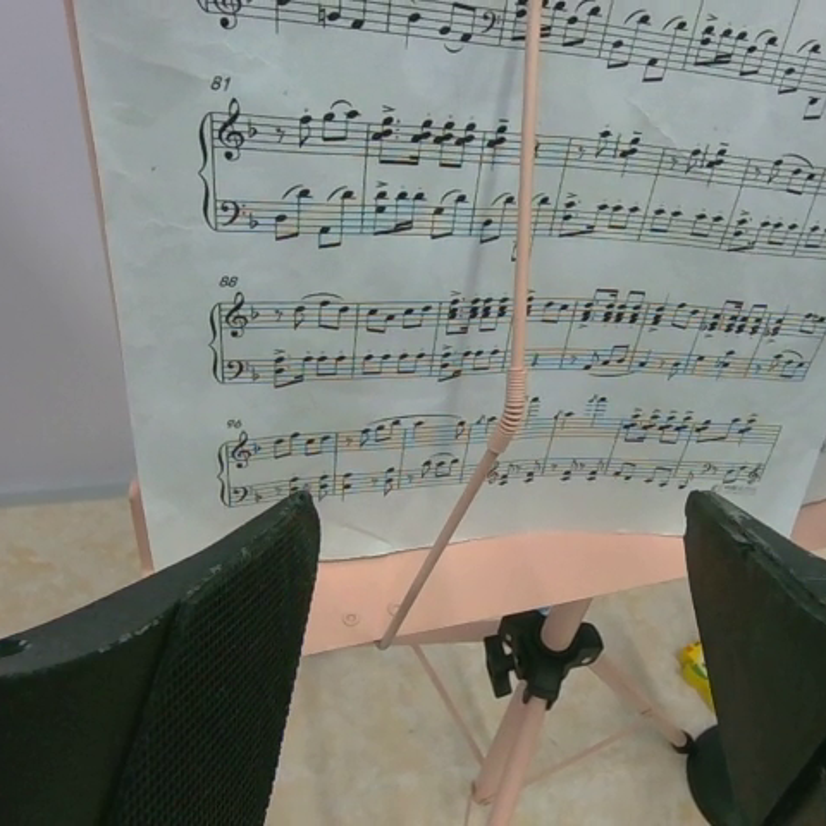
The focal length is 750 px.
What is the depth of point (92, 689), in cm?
6.7
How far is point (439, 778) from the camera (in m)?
0.628
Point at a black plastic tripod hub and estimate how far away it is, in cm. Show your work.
Position in the image: (518, 654)
Endpoints: (486, 647), (579, 666)
Apparent span = √((579 - 486)² + (666 - 647)²) = 95 px
Actual span ≈ 5.5 cm
Depth = focal length × actual span / apparent span = 750 × 5.5 / 95 = 43.4 cm
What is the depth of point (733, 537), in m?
0.118
